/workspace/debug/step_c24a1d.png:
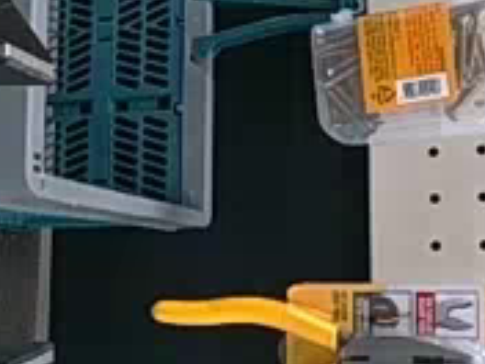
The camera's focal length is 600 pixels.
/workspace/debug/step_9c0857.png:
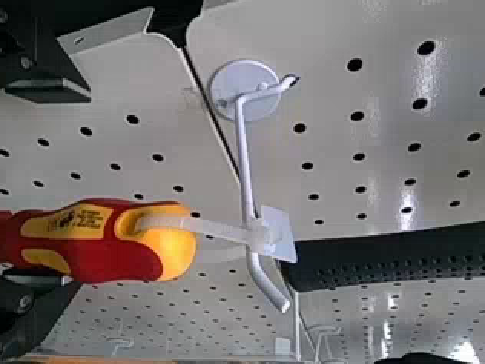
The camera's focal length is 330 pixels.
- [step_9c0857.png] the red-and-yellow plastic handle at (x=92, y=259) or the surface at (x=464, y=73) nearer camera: the red-and-yellow plastic handle at (x=92, y=259)
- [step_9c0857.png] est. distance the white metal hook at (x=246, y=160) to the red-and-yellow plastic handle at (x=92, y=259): 6.7 centimeters
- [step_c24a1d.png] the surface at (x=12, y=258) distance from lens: 50.5 centimeters
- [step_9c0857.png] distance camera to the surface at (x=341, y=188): 21.1 centimeters
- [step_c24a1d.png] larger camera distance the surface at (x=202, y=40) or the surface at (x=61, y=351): the surface at (x=61, y=351)
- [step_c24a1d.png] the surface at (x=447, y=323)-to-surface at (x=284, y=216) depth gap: 16.6 centimeters
